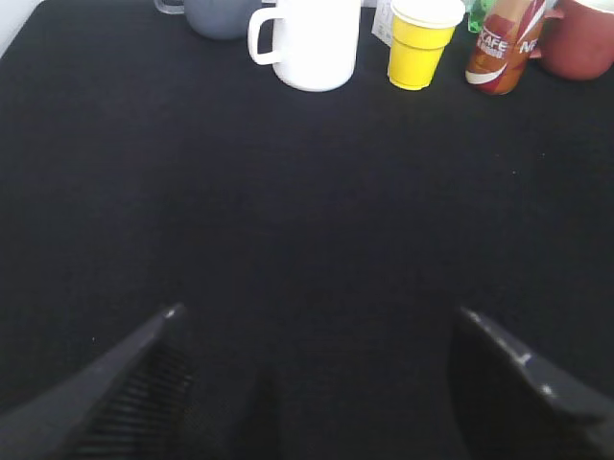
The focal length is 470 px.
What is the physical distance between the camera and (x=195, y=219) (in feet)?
1.175

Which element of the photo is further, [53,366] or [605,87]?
[605,87]

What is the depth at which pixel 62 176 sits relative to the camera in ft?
1.240

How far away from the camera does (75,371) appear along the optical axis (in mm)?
276

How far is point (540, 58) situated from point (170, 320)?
571 mm

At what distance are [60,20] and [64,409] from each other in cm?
58.0

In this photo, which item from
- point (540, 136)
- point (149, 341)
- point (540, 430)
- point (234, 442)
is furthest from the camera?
point (540, 136)

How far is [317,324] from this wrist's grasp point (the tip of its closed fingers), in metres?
0.192

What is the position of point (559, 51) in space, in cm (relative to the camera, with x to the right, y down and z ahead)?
(27.9, -18.0, 52.7)

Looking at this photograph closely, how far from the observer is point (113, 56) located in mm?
498

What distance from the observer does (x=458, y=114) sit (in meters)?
0.477

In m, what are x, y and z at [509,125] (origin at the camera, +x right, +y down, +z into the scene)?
(0.201, -0.088, 0.471)

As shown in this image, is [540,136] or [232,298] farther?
[540,136]

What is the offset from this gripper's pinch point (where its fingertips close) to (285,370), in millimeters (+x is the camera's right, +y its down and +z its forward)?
(-15, 63, 165)

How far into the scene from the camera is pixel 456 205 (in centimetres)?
39.0

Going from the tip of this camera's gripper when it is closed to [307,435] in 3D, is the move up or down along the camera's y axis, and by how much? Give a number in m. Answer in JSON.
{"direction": "down", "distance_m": 0.091}

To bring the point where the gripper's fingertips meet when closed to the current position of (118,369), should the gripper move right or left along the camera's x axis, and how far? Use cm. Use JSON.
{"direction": "left", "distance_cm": 3.6}

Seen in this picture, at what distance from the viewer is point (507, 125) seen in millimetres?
471

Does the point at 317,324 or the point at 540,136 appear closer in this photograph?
the point at 317,324

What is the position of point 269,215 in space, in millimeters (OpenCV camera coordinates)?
(-30, 1, 368)

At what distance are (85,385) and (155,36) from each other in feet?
1.708

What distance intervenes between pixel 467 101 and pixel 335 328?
307 millimetres

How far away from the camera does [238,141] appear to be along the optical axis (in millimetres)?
423

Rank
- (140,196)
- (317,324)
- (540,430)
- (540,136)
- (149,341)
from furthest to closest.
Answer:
(540,136) > (140,196) > (317,324) > (149,341) > (540,430)

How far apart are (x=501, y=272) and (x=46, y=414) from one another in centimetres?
33.0

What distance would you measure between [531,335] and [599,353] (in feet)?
0.143

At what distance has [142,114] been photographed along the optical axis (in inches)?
17.22
